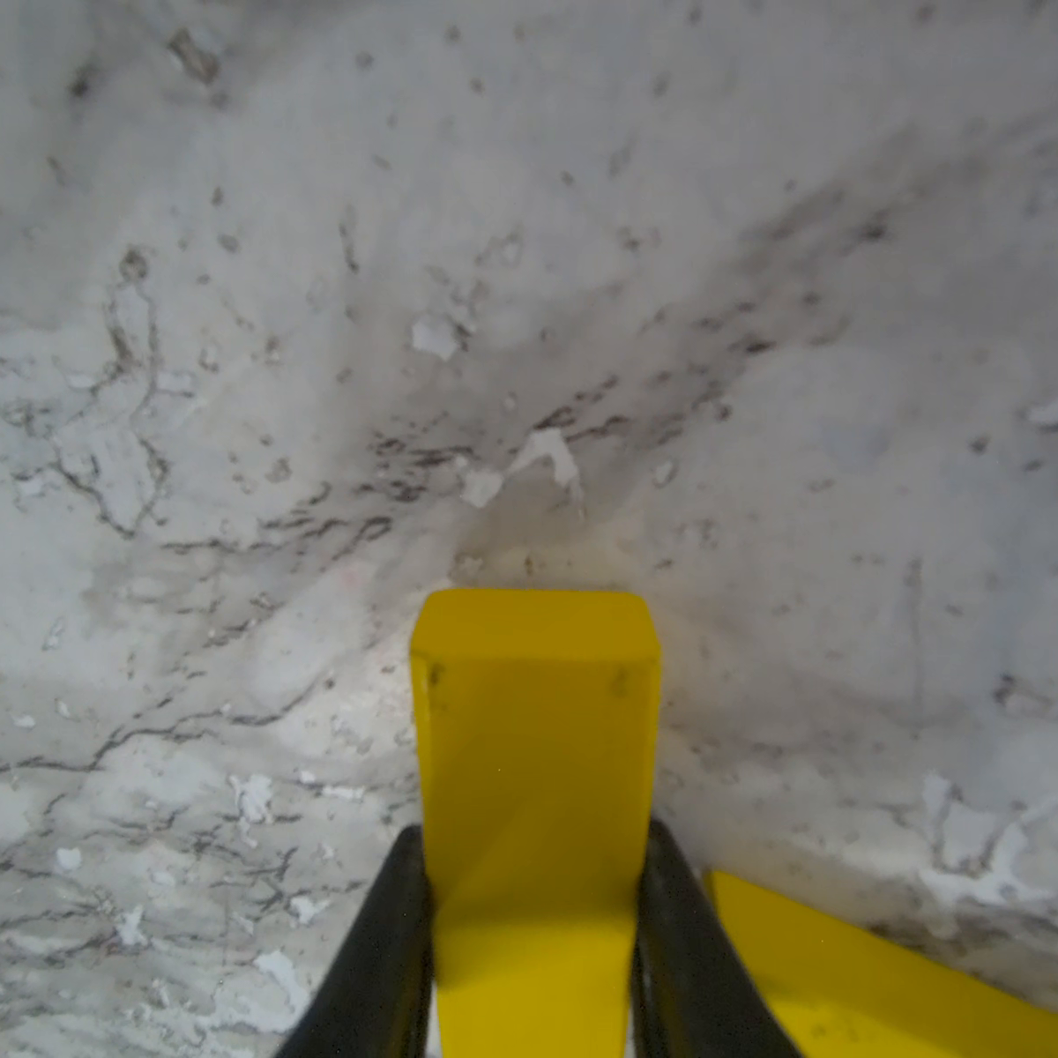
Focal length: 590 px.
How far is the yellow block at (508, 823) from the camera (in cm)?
7.1
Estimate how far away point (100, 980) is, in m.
0.132
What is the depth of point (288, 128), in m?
0.068
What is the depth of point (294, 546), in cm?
8.7
